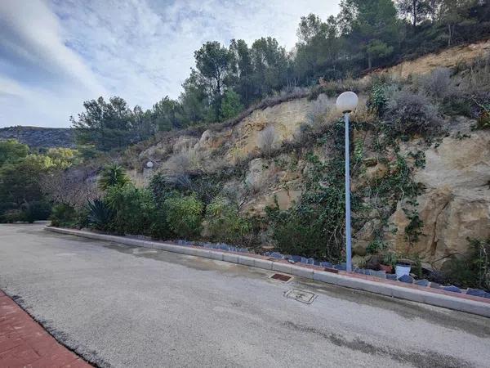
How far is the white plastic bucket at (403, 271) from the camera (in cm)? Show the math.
Opposite edges: (394, 270), (410, 270)
Actual size ≈ 30.1 cm
Size in the image = 410 - 394 = 16 px
Focal length ≈ 210 px
Distance = focal length × actual size / size in the image = 210 × 30.1 / 16 = 395.1 cm
